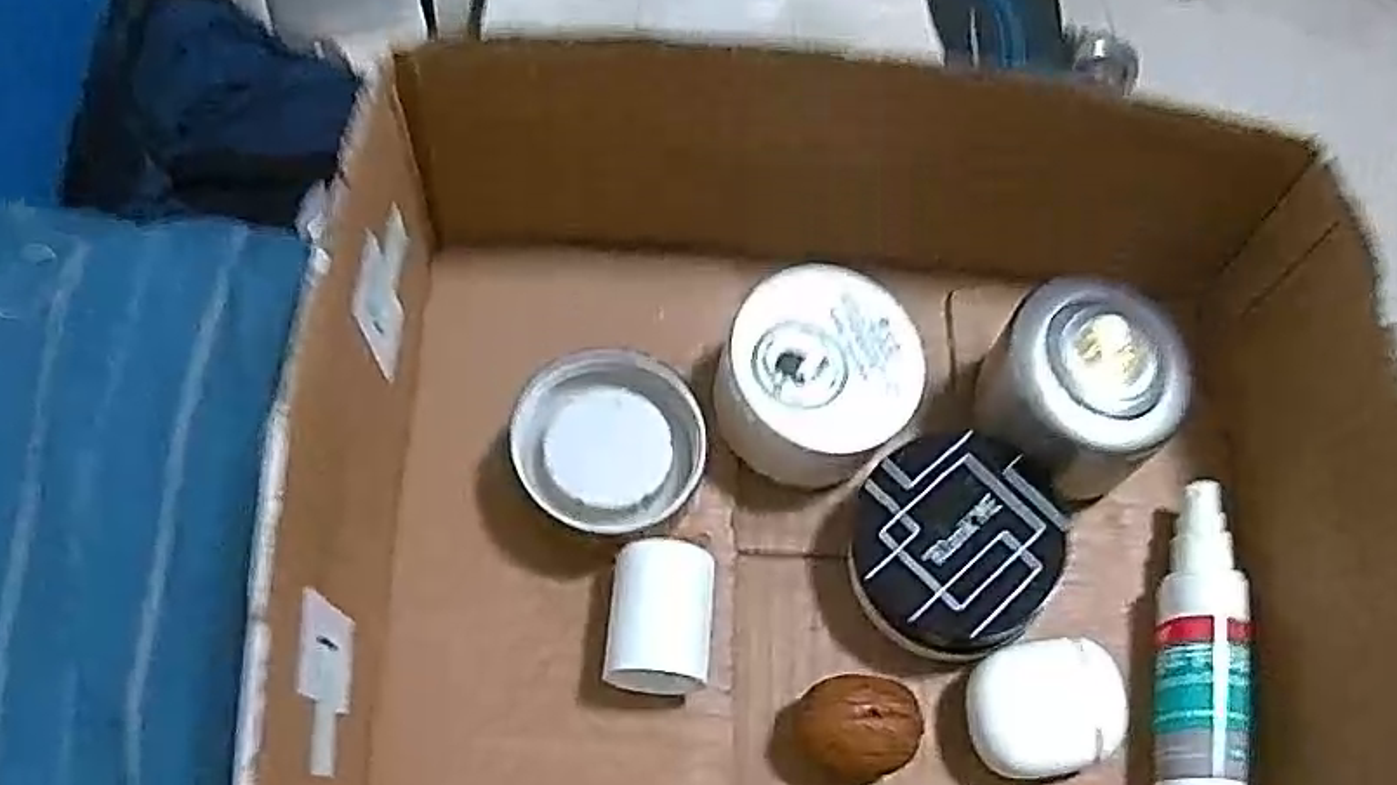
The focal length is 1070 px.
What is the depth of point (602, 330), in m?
0.38
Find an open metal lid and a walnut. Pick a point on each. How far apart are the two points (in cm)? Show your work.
Open metal lid: at (607, 445), depth: about 34.2 cm
Walnut: at (859, 732), depth: about 31.4 cm
Offset in the image plane: about 11.7 cm
Depth offset = 34.2 - 31.4 = 2.8 cm
Total distance = sqrt(offset in the image plane^2 + depth offset^2) = sqrt(11.7^2 + 2.8^2) = 12.0 cm
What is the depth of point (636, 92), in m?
0.32
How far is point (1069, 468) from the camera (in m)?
0.34
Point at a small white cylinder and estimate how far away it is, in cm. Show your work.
Location: (659, 615)
Opposite edges: (609, 614), (713, 622)
Apparent size = sqrt((713 - 609)^2 + (622 - 614)^2) = 104 px
True size: about 3.2 cm
Depth = focal length * true size / apparent size = 1070 * 3.2 / 104 = 32.9 cm
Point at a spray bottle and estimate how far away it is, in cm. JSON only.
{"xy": [1203, 685], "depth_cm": 31.5}
